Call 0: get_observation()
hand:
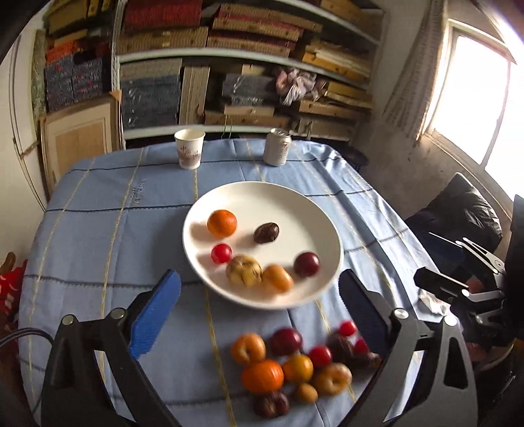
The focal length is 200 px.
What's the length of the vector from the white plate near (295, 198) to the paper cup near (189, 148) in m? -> Approximately 0.255 metres
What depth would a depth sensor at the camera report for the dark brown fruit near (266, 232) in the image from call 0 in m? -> Approximately 0.312 metres
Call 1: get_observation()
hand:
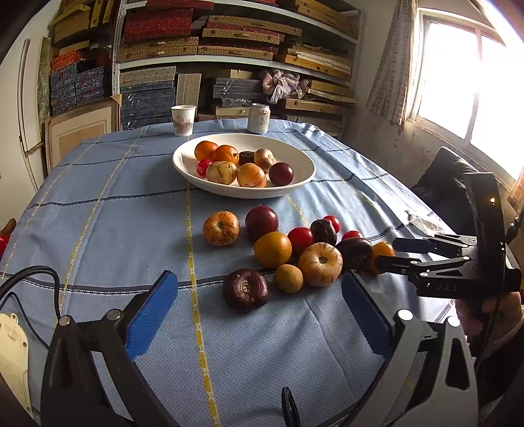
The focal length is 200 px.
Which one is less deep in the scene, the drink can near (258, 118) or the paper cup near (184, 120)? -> The paper cup
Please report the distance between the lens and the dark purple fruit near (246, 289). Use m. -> Approximately 0.163 metres
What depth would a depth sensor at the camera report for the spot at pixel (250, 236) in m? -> Approximately 0.230 metres
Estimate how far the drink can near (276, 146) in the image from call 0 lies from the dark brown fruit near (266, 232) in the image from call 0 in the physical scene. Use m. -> Approximately 0.270 metres
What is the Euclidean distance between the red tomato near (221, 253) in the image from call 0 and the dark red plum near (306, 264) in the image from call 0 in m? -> Approximately 0.119 metres
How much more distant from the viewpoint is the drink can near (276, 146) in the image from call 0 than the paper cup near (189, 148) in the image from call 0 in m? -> Approximately 0.073 metres
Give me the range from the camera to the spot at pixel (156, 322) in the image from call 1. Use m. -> Approximately 0.076 metres
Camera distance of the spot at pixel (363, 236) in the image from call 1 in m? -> Approximately 0.267 metres
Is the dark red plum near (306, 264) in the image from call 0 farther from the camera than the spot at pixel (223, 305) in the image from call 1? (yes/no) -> Yes
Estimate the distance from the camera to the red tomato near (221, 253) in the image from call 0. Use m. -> Approximately 0.269 metres
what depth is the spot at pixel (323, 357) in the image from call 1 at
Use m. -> Approximately 0.128 metres
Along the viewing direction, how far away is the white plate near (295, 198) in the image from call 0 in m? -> Approximately 0.394 metres
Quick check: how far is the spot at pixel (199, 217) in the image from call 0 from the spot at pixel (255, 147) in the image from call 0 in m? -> Approximately 0.341 metres
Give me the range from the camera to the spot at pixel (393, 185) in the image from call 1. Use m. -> Approximately 0.418 metres
